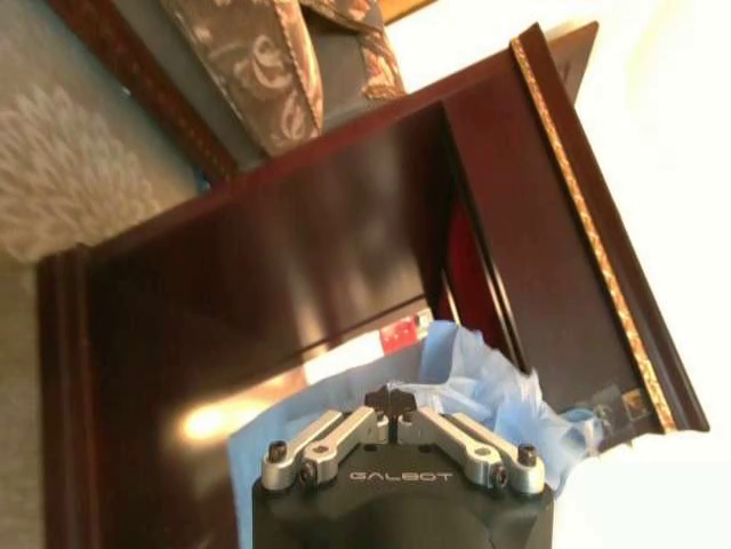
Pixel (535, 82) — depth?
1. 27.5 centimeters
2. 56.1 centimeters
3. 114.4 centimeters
2

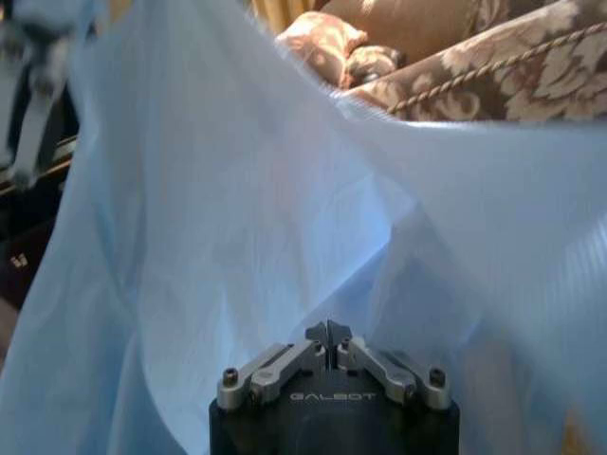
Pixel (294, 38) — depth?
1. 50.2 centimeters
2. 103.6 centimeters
2

